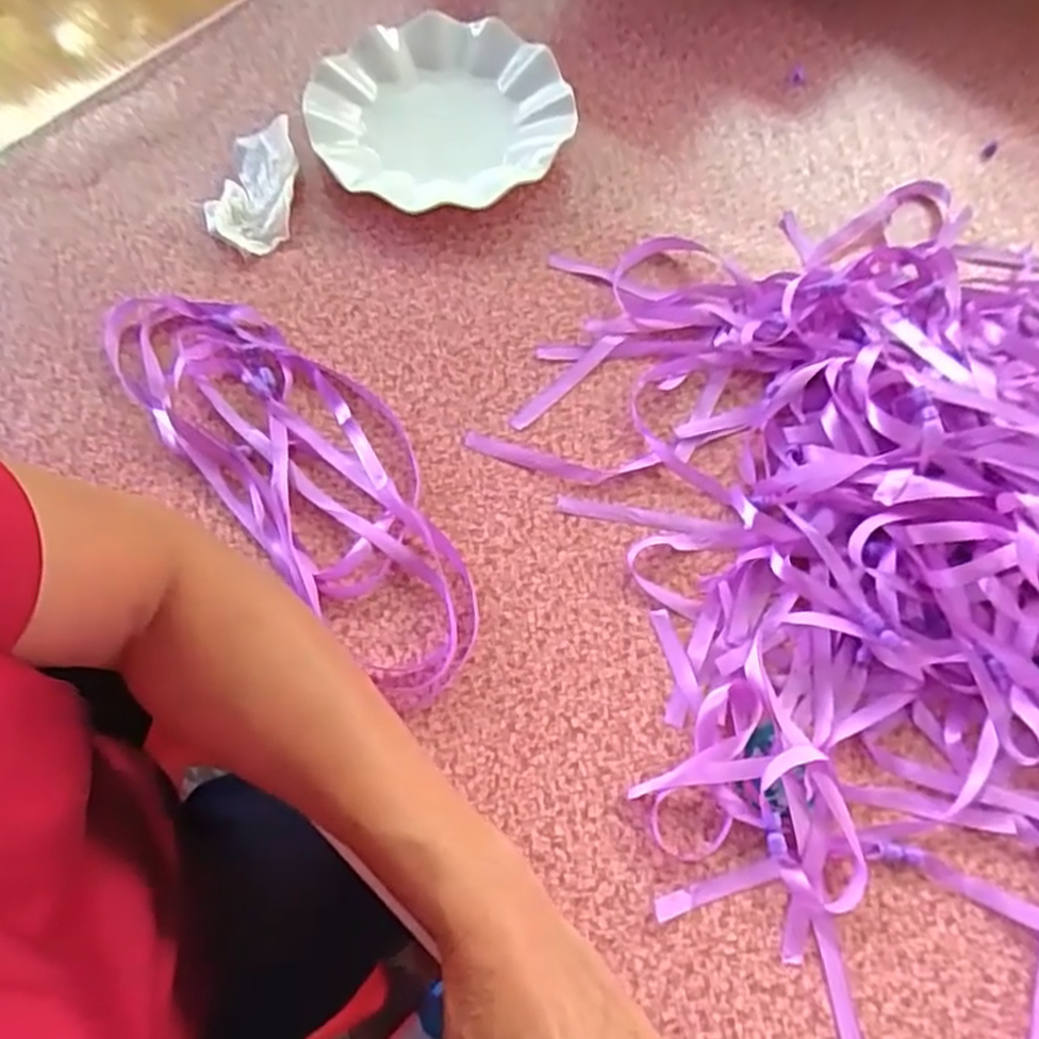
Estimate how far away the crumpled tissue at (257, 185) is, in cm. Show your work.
Edges: (280, 114), (261, 256)
True span ≈ 10.1 cm
Span in the image = √((280 − 261)² + (256 − 114)²) = 143 px
Focal length ≈ 770 px
Distance = focal length × true span / span in the image = 770 × 10.1 / 143 = 54.4 cm
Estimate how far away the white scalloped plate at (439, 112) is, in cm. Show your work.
Edges: (302, 112), (578, 113)
True span ≈ 20.3 cm
Span in the image = √((578 − 302)² + (113 − 112)²) = 276 px
Distance = focal length × true span / span in the image = 770 × 20.3 / 276 = 56.6 cm
